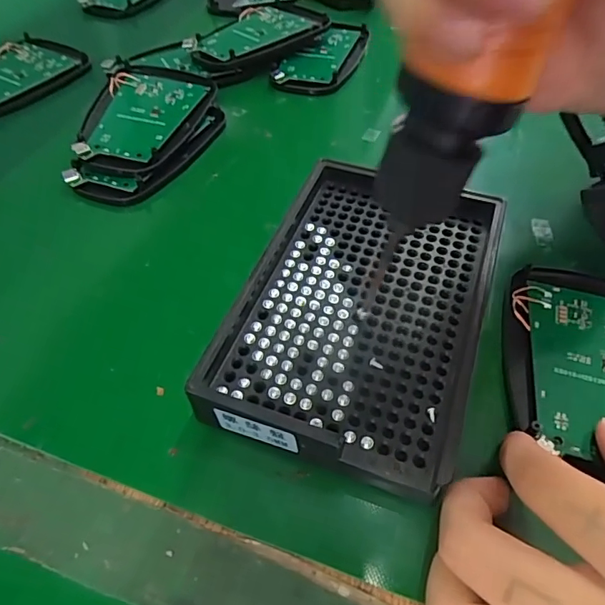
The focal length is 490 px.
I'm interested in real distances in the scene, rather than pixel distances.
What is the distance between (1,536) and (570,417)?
0.20 meters

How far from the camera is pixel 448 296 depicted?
0.20m

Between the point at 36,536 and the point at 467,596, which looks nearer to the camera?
the point at 467,596

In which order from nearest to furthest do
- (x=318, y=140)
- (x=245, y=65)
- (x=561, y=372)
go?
(x=561, y=372) → (x=318, y=140) → (x=245, y=65)

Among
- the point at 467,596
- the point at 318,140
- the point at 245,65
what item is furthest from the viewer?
the point at 245,65

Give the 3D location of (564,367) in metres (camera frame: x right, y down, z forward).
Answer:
(0.101, 0.025, 0.189)

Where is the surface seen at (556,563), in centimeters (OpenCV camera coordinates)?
(6.3, 6.5, 12.1)

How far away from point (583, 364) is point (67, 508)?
19.4 cm

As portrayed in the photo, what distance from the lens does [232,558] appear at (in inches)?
6.11

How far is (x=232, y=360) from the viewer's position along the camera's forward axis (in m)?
0.18

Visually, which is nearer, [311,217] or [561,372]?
[561,372]

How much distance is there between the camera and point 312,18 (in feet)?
1.17

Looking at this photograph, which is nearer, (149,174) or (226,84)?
(149,174)

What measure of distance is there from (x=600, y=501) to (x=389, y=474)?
0.191 ft

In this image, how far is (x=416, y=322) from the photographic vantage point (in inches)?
7.57

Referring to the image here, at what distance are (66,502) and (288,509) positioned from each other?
0.246 ft

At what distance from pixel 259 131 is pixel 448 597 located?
25.7cm

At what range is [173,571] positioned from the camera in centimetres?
15.2

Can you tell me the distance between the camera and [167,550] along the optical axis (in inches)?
6.15

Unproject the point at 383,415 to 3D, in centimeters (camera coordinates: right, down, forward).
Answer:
(2.8, 3.9, 17.0)

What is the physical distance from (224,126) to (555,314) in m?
0.21

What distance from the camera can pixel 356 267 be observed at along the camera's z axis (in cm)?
21.1

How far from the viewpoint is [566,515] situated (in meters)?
0.12
